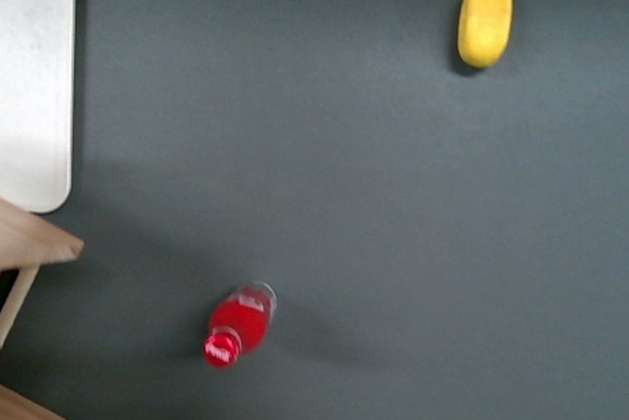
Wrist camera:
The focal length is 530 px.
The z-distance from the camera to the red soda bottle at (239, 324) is 49.8cm.
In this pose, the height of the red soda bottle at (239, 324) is 15.2cm.
